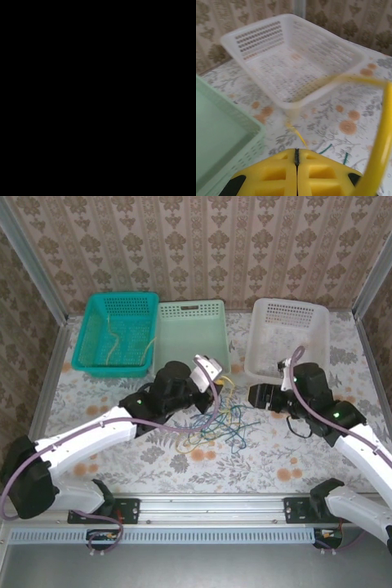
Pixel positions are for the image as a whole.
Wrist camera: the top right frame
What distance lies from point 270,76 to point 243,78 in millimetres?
85

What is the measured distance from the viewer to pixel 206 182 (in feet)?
0.992

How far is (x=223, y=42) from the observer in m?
0.441

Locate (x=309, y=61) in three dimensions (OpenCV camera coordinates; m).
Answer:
(0.052, -0.121, 0.531)

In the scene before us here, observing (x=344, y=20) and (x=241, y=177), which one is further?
(x=344, y=20)

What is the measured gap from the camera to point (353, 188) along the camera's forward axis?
5.3cm

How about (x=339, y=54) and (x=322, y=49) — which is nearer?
(x=339, y=54)

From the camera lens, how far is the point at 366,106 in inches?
16.26

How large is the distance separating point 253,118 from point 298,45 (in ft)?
1.173

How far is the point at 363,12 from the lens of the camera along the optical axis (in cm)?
57.4

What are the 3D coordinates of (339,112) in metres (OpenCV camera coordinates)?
(0.114, 0.036, 0.404)

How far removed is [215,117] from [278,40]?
341mm

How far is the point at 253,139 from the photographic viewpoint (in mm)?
272

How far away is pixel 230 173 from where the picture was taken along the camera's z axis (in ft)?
0.878

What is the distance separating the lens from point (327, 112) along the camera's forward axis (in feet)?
1.324

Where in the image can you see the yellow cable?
(386, 123)

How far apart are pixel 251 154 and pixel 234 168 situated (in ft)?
0.131

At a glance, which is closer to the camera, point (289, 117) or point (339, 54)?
point (289, 117)
